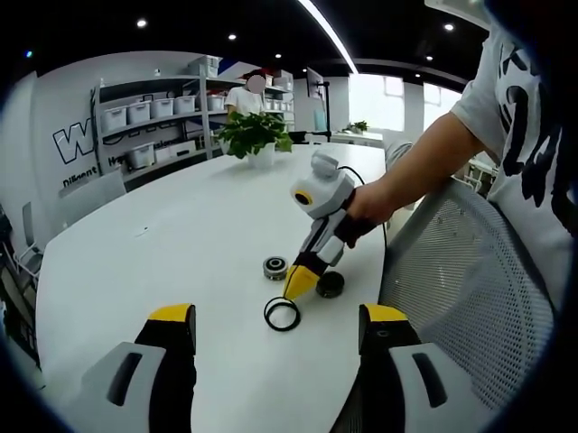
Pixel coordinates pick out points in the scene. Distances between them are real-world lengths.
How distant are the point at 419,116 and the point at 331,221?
5.857 metres

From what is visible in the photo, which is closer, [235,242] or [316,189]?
[316,189]

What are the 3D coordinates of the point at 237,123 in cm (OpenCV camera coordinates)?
(-23.8, -48.3, 84.8)

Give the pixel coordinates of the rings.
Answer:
(281, 313)

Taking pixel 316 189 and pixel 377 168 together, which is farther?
pixel 377 168

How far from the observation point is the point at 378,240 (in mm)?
377

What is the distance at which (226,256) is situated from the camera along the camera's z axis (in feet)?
1.157

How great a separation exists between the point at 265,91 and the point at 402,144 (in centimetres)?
373.6

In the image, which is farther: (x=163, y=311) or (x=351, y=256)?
(x=351, y=256)

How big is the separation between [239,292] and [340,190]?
0.211 meters

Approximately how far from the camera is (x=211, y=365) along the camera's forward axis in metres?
0.169

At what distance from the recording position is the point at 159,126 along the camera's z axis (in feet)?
6.877

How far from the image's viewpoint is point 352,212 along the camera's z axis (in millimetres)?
242

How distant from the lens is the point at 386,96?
3969 mm

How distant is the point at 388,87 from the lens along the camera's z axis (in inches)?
150.57

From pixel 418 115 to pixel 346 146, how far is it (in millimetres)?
4481

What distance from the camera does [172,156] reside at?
7.009 feet

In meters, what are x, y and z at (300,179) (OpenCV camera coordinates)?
(0.020, -0.053, 0.251)
